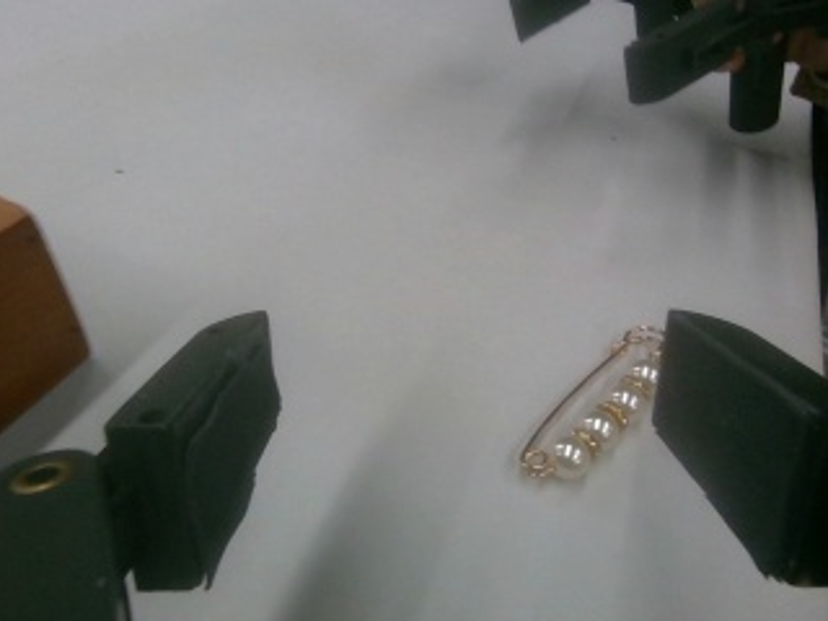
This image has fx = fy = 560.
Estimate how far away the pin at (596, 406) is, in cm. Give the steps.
True size ≈ 2.1 cm
Edge pixels: (574, 385), (625, 433)
Apparent size = sqrt((625 - 574)^2 + (433 - 385)^2) = 70 px
Depth = focal length * true size / apparent size = 560 * 2.1 / 70 = 16.8 cm
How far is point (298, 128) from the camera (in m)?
0.27
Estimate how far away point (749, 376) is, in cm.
7.6
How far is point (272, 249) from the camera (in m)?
0.21
